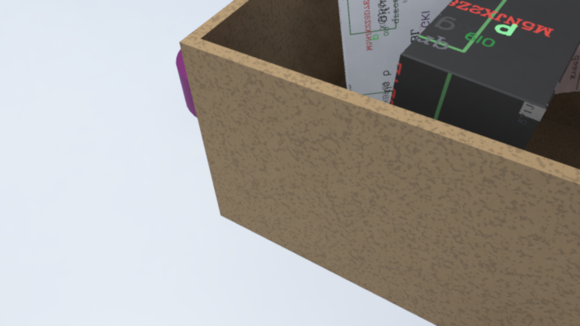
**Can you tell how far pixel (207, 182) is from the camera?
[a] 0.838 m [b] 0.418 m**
b

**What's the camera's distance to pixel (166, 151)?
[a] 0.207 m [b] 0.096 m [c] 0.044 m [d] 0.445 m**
d

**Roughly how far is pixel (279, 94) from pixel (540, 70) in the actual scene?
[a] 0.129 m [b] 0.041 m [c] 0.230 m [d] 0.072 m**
a

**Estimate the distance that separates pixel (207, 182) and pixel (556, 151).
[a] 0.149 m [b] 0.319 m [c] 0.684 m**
b

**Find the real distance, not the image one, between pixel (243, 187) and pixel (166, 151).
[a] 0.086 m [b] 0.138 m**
b

